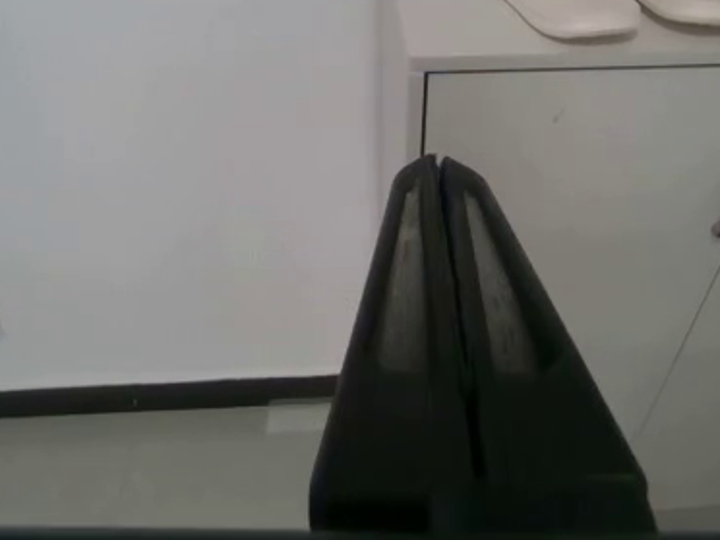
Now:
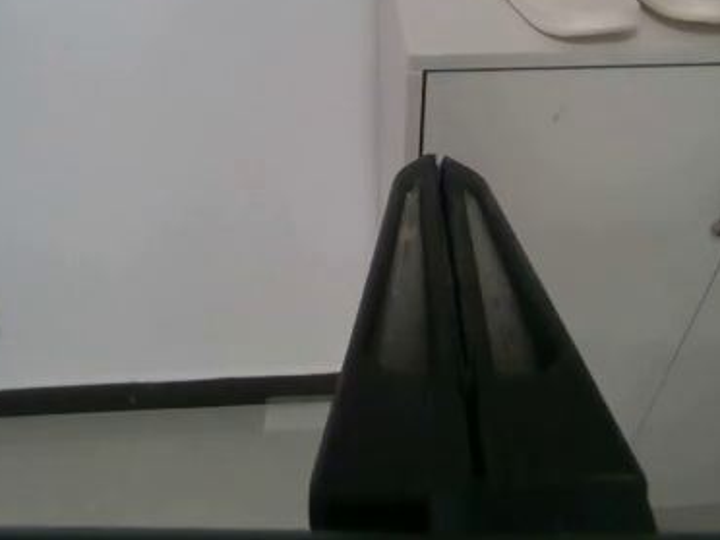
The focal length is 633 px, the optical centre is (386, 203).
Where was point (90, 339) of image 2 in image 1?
[93, 340]
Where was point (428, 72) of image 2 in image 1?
[430, 74]
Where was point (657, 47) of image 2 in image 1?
[657, 49]
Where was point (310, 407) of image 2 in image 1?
[311, 409]
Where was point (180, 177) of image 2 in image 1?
[183, 178]
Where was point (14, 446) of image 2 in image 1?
[17, 446]
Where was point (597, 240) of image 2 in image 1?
[598, 242]
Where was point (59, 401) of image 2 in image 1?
[62, 402]
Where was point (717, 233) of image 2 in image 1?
[717, 234]
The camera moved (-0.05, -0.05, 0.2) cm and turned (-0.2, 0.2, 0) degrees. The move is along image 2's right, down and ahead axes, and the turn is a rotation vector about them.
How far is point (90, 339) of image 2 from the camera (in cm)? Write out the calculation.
In image 1: (93, 340)
Lens distortion: small
With the camera's turn undone = (93, 340) rotated by (0.2, -0.2, 0) degrees = (91, 338)
Parallax in x = 91 − 90 = 1 px, too small to triangulate
Depth by eye ≈ 78.3 cm
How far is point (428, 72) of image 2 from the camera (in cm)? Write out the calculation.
In image 1: (430, 74)
Lens distortion: small
With the camera's turn undone = (430, 74) rotated by (0.2, -0.2, 0) degrees = (428, 72)
Parallax in x = 428 − 428 = 0 px, too small to triangulate
Depth by eye ≈ 31.2 cm
